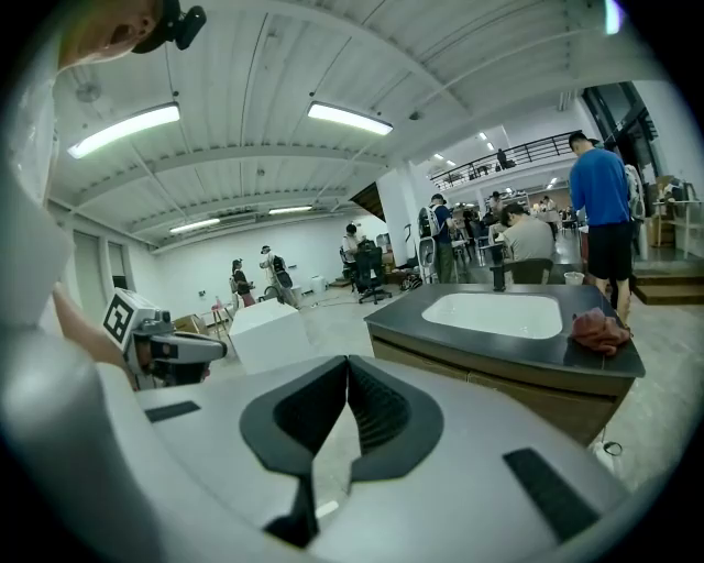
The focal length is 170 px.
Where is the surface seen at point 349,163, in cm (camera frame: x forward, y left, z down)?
(287.3, 1.0, -215.7)

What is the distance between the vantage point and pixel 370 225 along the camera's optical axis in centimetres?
576.6

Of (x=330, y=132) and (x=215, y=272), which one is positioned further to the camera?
(x=215, y=272)

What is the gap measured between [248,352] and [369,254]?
7.550ft

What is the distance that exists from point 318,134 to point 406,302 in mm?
2751

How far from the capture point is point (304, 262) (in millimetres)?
4880

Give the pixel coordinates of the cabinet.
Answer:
(496,370)

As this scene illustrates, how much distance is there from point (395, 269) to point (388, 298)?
3.807 feet

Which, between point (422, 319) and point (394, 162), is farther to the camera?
point (394, 162)

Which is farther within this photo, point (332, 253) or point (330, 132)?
point (332, 253)

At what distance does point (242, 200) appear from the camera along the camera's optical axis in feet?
10.350

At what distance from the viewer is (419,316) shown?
22.05 inches

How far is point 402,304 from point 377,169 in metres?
3.807

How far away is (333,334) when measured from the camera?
7.320ft

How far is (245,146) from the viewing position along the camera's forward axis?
1.803 metres

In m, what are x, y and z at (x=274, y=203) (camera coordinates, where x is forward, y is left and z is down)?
(3.824, 1.912, -1.789)

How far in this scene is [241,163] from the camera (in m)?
2.102

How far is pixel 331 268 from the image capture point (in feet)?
17.499
